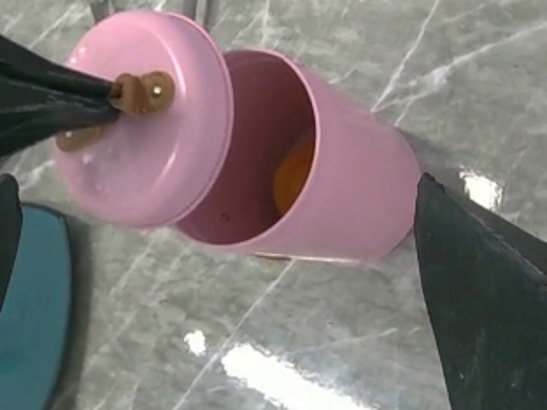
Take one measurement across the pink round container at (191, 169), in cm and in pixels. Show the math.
Real span ~ 10.6 cm
Edges: (216, 245), (262, 51)
Apparent span = sqrt((262 - 216)**2 + (245 - 51)**2) = 199 px
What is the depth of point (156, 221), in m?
0.33
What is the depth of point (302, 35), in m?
0.53
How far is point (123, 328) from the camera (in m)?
0.55
